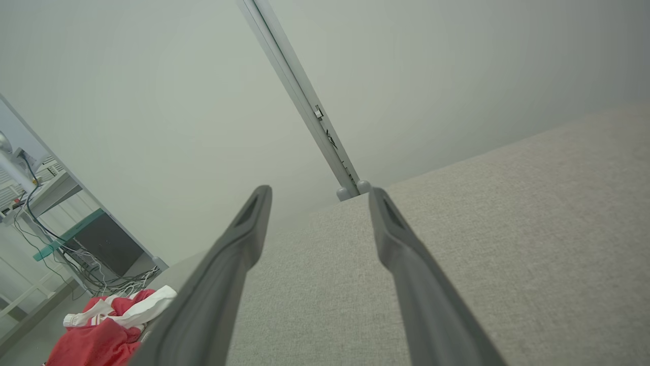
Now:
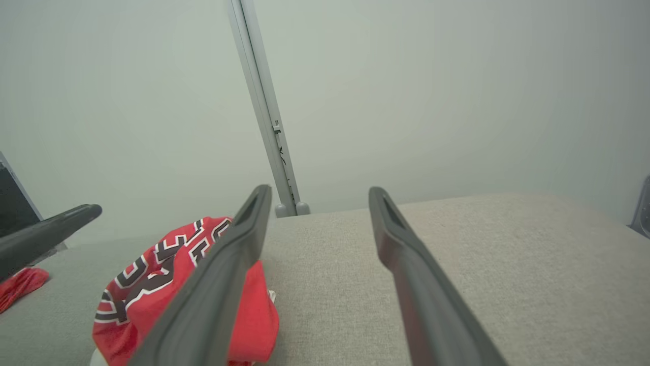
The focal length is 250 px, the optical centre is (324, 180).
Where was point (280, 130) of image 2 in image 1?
[323, 114]
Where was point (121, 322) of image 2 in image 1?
hidden
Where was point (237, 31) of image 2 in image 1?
[256, 27]
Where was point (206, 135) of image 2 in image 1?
[256, 139]
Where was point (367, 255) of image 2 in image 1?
[453, 219]
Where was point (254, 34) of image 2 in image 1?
[273, 24]
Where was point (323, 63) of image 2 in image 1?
[349, 29]
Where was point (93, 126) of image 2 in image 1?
[160, 158]
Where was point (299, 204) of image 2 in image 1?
[360, 183]
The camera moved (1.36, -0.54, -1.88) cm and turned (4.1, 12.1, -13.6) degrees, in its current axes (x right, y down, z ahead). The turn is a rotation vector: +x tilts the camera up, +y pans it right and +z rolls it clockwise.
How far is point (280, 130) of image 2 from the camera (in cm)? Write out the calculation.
In image 1: (323, 114)
Lens distortion: small
With the camera's turn undone = (323, 114) rotated by (-4.1, -12.1, 13.6) degrees = (284, 127)
Disparity in x = 284 − 280 = 4 px, too small to triangulate
Estimated depth ≈ 70.6 cm
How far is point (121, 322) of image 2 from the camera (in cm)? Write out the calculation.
In image 1: hidden, so can't triangulate
Estimated depth ≈ 17.9 cm
